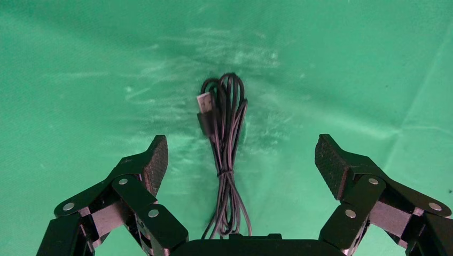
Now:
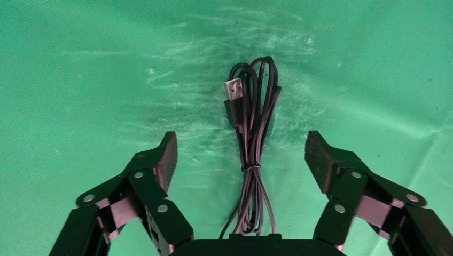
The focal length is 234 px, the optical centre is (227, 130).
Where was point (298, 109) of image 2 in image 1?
[268, 117]
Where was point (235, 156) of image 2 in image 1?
[211, 163]
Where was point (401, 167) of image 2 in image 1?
hidden
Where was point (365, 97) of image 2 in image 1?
[328, 103]
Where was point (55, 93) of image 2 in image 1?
[39, 112]
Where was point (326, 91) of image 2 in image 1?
[292, 100]
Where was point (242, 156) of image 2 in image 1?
[217, 163]
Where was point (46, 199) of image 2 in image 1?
[33, 212]
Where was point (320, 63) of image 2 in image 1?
[285, 74]
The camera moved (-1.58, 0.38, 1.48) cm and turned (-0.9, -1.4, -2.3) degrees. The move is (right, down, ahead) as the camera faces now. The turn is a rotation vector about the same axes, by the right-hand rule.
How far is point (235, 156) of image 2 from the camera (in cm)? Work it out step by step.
Same point in image 1: (211, 163)
Lens distortion: small
Corrected for the turn = (211, 163) rotated by (0.9, 1.4, 2.3) degrees = (216, 159)
Parallax in x = 216 - 235 = -19 px
Pixels from centre = 216 - 227 = -11 px
Depth = (focal length * move right - pixels from centre * move ahead) / parallax = (234 * (-1.58) - (-11) * 1.48) / (-19) = (-369.72 - (-16.28)) / (-19) = -353.44 / (-19) = 18.6 cm
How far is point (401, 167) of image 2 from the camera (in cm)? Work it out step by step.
Same point in image 1: hidden, so can't triangulate
Estimated depth: about 20.8 cm
